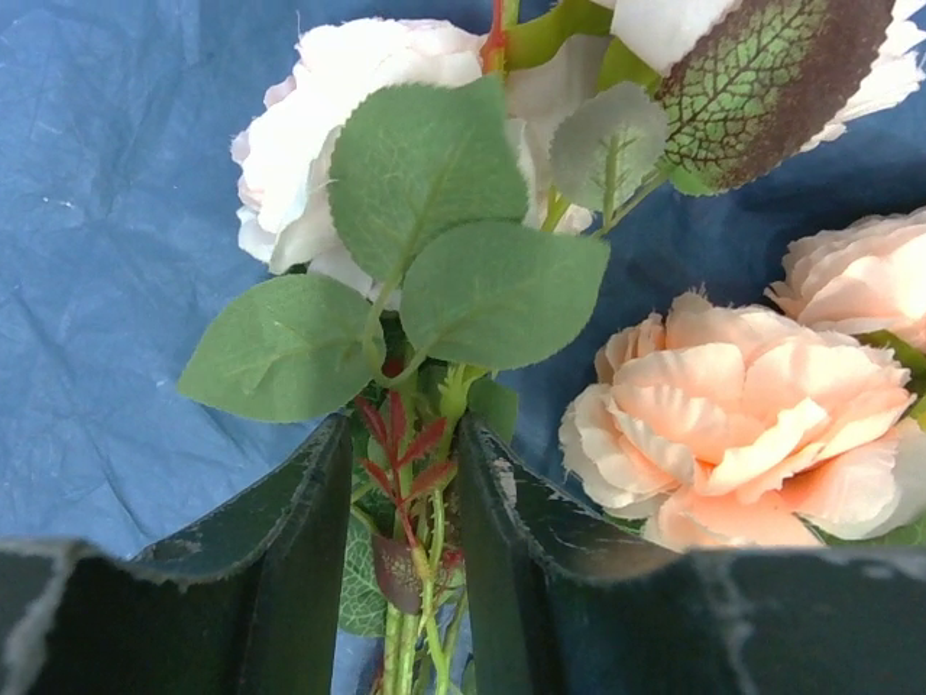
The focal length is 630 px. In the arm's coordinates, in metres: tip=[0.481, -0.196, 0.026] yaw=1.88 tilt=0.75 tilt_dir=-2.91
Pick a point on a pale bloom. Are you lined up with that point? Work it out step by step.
Pale bloom: pixel (740, 437)
Going straight down, the gripper lands at: (401, 427)
Offset right in the picture ≈ 0.064 m
Offset up in the picture ≈ 0.005 m
Picture right, in the arm's axes = (cos(yaw), sin(yaw)) = (cos(1.88), sin(1.88)) = (-0.304, 0.953)
Picture up, in the arm's axes = (-sin(yaw), cos(yaw)) = (-0.953, -0.304)
Move = offset right × picture right + offset up × picture up = 0.064 × (-0.304, 0.953) + 0.005 × (-0.953, -0.304) = (-0.024, 0.059) m
Goal = tip + move = (0.481, -0.196) + (-0.024, 0.059) = (0.457, -0.137) m
Distance to move = √((-0.024)² + 0.059²) = 0.064 m
Lined up (within 0.02 m)? 0.064 ≥ 0.02, so no
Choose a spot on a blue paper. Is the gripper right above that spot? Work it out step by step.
Blue paper: pixel (19, 267)
Going straight down, the gripper lands at: (401, 427)
Offset right in the picture ≈ -0.091 m
Offset up in the picture ≈ 0.038 m
Picture right, in the arm's axes = (cos(yaw), sin(yaw)) = (cos(1.88), sin(1.88)) = (-0.304, 0.953)
Picture up, in the arm's axes = (-sin(yaw), cos(yaw)) = (-0.953, -0.304)
Move = offset right × picture right + offset up × picture up = -0.091 × (-0.304, 0.953) + 0.038 × (-0.953, -0.304) = (-0.009, -0.098) m
Goal = tip + move = (0.481, -0.196) + (-0.009, -0.098) = (0.472, -0.294) m
Distance to move = √((-0.009)² + (-0.098)²) = 0.098 m
Lined up (within 0.02 m)? 0.098 ≥ 0.02, so no
